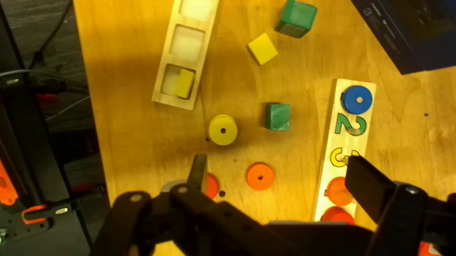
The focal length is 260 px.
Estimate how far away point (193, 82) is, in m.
0.33
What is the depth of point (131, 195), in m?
0.11
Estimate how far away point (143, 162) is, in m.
0.35
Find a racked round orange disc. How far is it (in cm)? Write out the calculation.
Pixel: (334, 192)
Opposite edges: (332, 179), (342, 206)
Apparent size = √((342 − 332)² + (206 − 179)²) = 29 px
Physical size ≈ 3.8 cm
Distance from the camera = focal length × physical size ÷ apparent size = 260 × 3.8 ÷ 29 = 34.1 cm
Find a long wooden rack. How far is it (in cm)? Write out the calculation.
Pixel: (342, 141)
Opposite edges: (323, 149), (363, 155)
Apparent size = √((363 − 323)² + (155 − 149)²) = 40 px
Physical size ≈ 5.5 cm
Distance from the camera = focal length × physical size ÷ apparent size = 260 × 5.5 ÷ 40 = 35.8 cm
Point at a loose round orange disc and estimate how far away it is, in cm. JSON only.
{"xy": [259, 176], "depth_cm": 35.3}
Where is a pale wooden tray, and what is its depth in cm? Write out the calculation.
Pixel: (174, 100)
Opposite edges: (163, 45), (205, 55)
Apparent size = √((205 − 163)² + (55 − 45)²) = 43 px
Physical size ≈ 5.4 cm
Distance from the camera = focal length × physical size ÷ apparent size = 260 × 5.4 ÷ 43 = 32.7 cm
